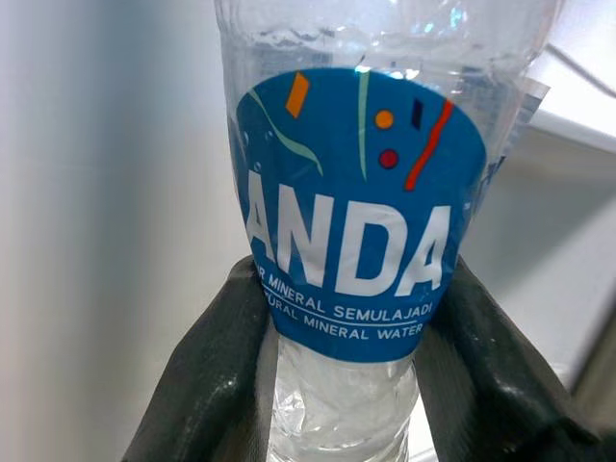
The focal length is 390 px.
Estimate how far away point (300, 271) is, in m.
0.06
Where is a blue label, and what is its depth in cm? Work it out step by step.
Location: (369, 260)
Edges: (236, 183), (459, 242)
Size in pixels = √((459 - 236)² + (242 - 183)²) = 231 px
Real size ≈ 3.9 cm
Depth = focal length · real size / size in pixels = 390 · 3.9 / 231 = 6.6 cm
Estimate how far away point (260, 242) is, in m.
0.07
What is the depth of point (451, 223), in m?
0.06
